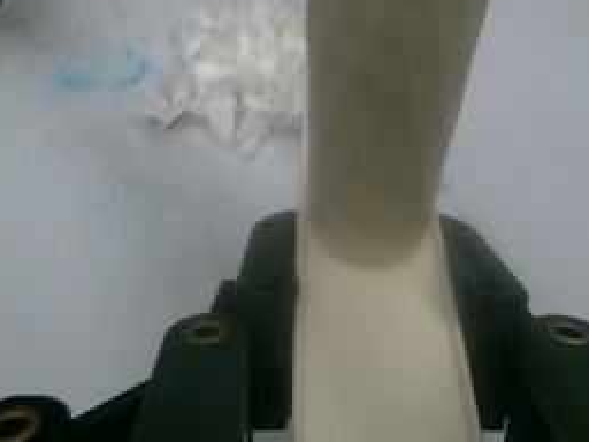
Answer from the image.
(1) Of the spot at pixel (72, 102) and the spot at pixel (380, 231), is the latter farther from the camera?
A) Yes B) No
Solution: B
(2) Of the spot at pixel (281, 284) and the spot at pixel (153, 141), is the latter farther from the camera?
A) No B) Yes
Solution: B
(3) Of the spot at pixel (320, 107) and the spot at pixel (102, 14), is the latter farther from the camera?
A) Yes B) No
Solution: A
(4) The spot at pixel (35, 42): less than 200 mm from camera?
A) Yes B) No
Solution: B
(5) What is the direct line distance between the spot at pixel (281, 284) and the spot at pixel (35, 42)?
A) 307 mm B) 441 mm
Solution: A
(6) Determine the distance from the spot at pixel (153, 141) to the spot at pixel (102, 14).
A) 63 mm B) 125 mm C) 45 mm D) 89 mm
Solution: B
